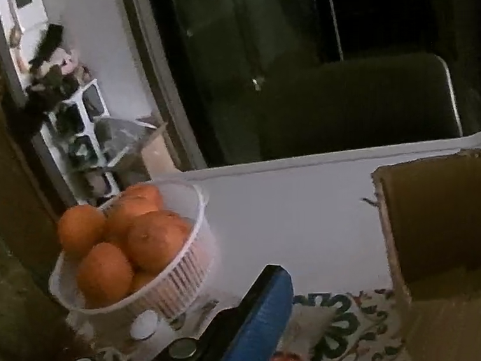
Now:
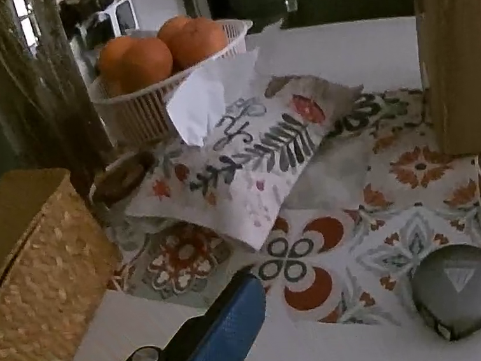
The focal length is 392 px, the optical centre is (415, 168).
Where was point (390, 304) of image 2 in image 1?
out of view
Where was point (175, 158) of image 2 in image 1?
out of view
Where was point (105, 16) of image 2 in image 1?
[72, 104]
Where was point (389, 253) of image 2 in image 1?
out of view
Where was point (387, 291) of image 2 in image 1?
out of view
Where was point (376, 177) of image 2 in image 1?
out of view
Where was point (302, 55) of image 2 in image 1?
[268, 217]
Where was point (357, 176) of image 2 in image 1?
out of view
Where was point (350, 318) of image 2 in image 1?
out of view
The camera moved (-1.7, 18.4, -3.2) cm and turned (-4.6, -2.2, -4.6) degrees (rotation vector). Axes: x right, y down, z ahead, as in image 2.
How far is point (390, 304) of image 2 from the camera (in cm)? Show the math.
Match in image 1: out of view, so can't triangulate
Depth ≈ 23.1 cm
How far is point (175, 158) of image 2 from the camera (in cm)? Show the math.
Match in image 1: out of view, so can't triangulate
Depth ≈ 26.5 cm
